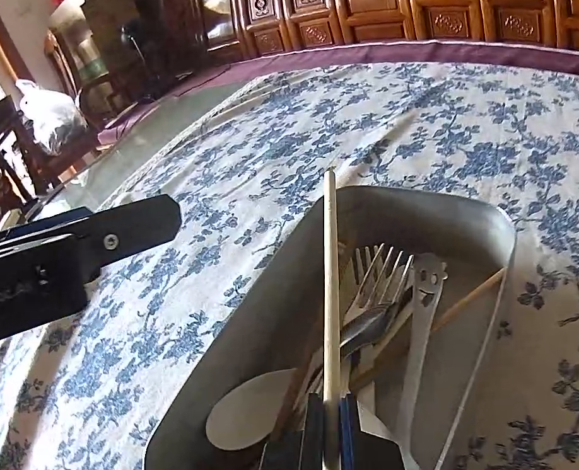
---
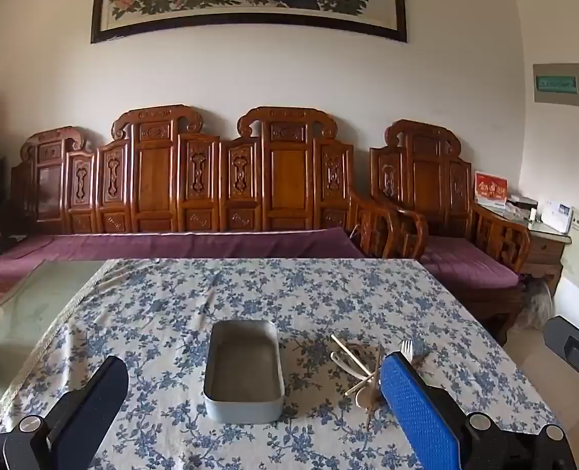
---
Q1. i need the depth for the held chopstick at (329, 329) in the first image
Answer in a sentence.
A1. As far as I can tell, the held chopstick at (329, 329) in the first image is 5.7 in from the camera.

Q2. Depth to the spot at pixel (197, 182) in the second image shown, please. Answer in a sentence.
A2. Measured from the camera, the spot at pixel (197, 182) in the second image shown is 61.2 in away.

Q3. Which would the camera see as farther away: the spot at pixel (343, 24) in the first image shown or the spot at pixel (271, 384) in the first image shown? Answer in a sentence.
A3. In terms of distance to the camera, between the spot at pixel (343, 24) in the first image shown and the spot at pixel (271, 384) in the first image shown the larger belongs to the spot at pixel (343, 24) in the first image shown.

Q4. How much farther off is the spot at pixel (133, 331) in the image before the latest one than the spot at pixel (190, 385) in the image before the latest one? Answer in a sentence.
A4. The extra depth of the spot at pixel (133, 331) in the image before the latest one over the spot at pixel (190, 385) in the image before the latest one is 4.9 in.

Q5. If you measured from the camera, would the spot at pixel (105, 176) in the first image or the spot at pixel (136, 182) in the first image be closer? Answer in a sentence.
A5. Depth-wise, of the spot at pixel (105, 176) in the first image and the spot at pixel (136, 182) in the first image, the nearer is the spot at pixel (136, 182) in the first image.

